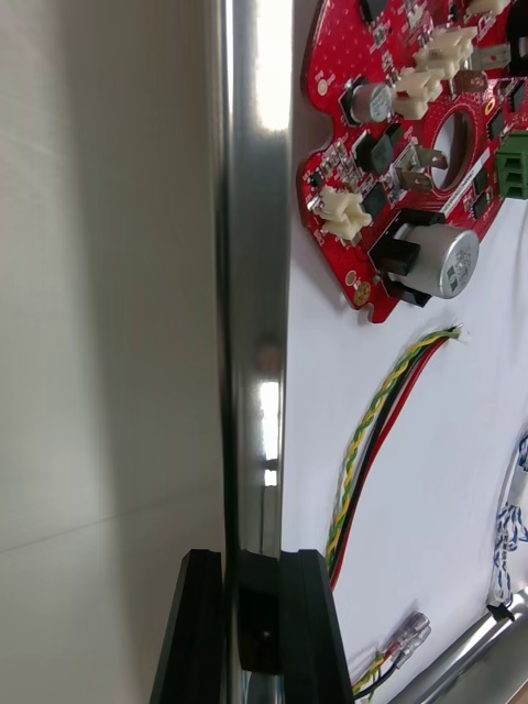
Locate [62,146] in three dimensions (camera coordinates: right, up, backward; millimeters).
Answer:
(-39, 41, -86)

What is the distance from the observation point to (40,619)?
0.12 metres

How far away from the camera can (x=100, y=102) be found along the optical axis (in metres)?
0.09

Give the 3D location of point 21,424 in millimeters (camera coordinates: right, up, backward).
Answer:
(-54, -17, -100)

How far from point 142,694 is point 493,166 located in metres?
0.22

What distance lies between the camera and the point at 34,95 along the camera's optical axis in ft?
0.27

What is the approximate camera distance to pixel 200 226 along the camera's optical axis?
10.6 centimetres

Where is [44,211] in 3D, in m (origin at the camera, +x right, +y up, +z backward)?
(-0.043, 0.029, -0.089)

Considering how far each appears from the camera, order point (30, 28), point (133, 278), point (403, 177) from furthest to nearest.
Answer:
1. point (403, 177)
2. point (133, 278)
3. point (30, 28)

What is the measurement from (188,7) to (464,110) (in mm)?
94

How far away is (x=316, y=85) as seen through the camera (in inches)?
4.15

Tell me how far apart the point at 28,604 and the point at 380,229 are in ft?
0.48

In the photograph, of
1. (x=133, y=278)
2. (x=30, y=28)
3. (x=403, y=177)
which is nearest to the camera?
(x=30, y=28)

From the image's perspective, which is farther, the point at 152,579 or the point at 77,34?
the point at 152,579

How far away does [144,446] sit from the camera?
11.8 cm

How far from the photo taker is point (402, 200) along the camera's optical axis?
0.14 metres

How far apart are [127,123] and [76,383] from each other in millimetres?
59

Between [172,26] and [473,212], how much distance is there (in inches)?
4.61

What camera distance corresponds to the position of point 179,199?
0.10 m

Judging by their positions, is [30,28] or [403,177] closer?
[30,28]

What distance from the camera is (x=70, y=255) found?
94mm

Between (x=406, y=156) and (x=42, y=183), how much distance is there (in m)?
0.10

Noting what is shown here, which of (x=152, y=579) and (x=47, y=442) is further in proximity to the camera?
(x=152, y=579)
